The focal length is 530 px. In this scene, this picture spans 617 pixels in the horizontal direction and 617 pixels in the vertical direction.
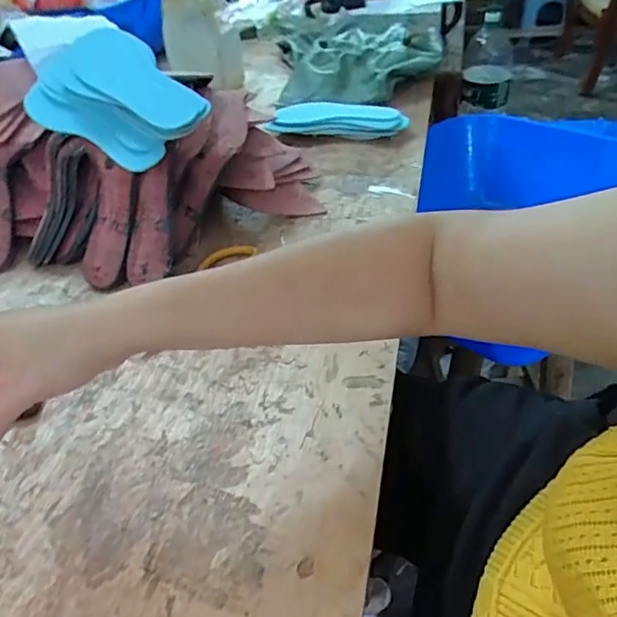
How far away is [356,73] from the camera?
3.373 feet

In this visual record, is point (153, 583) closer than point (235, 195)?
Yes

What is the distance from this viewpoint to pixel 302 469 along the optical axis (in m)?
0.445

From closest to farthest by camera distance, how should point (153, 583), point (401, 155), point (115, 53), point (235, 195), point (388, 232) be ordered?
point (388, 232)
point (153, 583)
point (115, 53)
point (235, 195)
point (401, 155)

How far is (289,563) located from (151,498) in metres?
0.130

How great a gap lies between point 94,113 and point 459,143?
0.785 metres

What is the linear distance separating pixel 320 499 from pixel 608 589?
0.782ft

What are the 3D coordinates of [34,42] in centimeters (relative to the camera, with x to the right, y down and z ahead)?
(-36.2, -35.1, 69.4)

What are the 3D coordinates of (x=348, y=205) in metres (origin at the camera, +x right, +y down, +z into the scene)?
(0.058, -0.147, 0.744)

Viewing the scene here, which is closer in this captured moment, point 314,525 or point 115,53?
point 314,525

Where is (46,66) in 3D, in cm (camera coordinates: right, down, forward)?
(-32.5, -30.1, 65.4)

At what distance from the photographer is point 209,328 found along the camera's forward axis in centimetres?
35.4

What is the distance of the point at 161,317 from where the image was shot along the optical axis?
342mm

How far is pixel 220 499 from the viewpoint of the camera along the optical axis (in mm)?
431

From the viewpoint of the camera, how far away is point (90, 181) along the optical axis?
2.127 ft

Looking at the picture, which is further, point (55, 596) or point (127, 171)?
point (127, 171)

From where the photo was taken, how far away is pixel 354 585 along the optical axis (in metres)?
0.374

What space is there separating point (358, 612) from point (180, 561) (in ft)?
0.443

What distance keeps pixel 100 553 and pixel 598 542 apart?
0.348m

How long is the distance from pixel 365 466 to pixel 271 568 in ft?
0.352

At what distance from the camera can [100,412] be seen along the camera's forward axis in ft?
1.686

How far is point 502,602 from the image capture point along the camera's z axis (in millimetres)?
335

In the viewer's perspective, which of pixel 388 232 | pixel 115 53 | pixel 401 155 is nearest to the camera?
pixel 388 232
